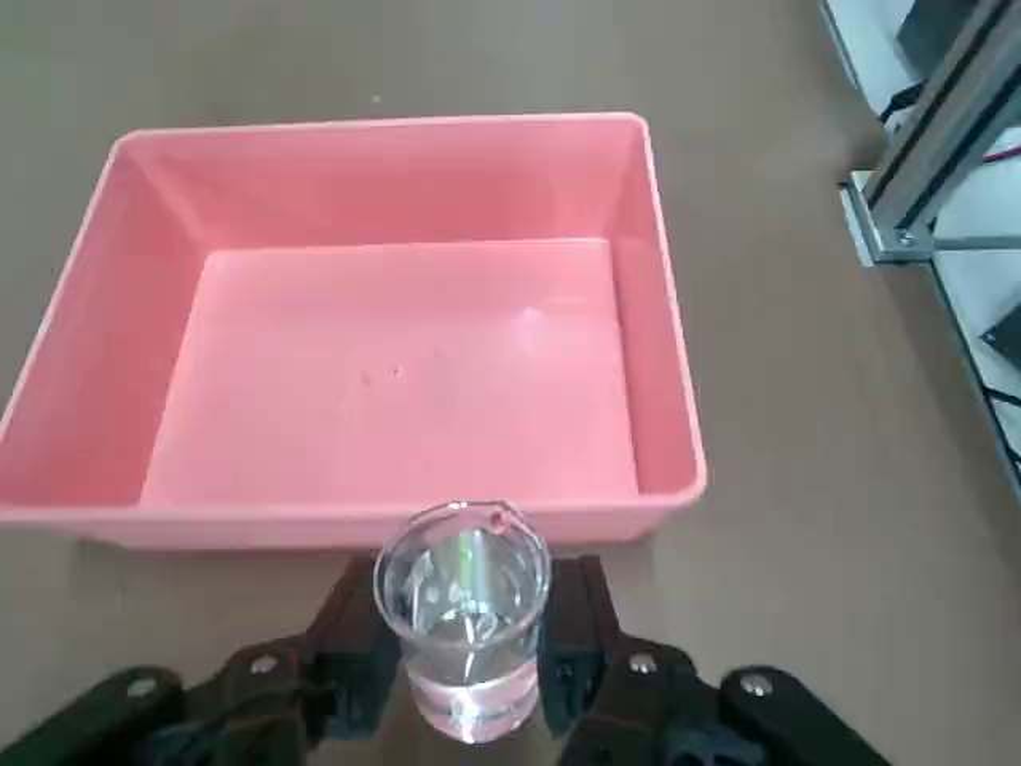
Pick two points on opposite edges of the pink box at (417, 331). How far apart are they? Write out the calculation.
Real span ≈ 31.8 cm
Opposite edges: (35, 340), (682, 326)
Span in the image = √((682 - 35)² + (340 - 326)²) = 647 px
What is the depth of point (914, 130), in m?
0.396
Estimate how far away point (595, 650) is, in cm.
10.8
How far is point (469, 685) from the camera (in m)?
0.126
